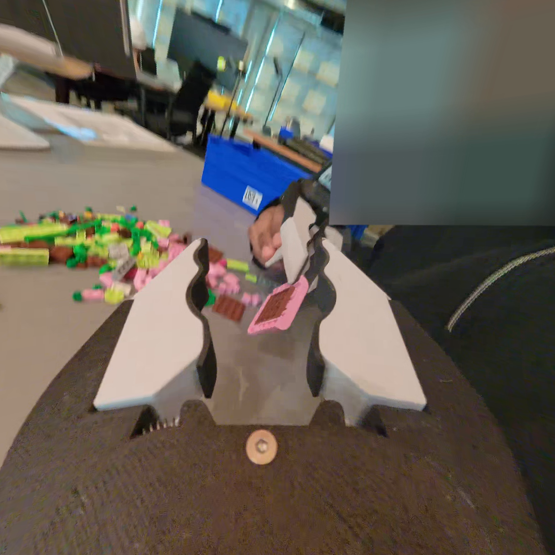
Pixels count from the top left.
- Estimate how far the loose brown plate at <229, 308> lies from point <216, 61> in the physical scene.
a. 8309 mm b. 2808 mm c. 5787 mm d. 4031 mm
- c
- Depth-wise, how much farther is the loose brown plate at <229, 308> than the bench at <37, 337>?
a. 13 mm b. 27 mm c. 55 mm d. 112 mm
- d
- Pick the farther one: point <208, 120> or point <70, 44>.
a. point <70, 44> b. point <208, 120>
- b
- Say the depth of point <66, 420>.
a. 27 mm b. 57 mm
- b
- Is point <75, 79> or point <184, 67> the nearer one?
a. point <184, 67> b. point <75, 79>
- b
- Relative to the camera, is point <216, 61> farther off than point <514, 406>?
a. Yes b. No
- a
- Roughly how far is the bench at <37, 337> from point <70, 44> in the actual scene?
a. 915 mm b. 420 mm
- b
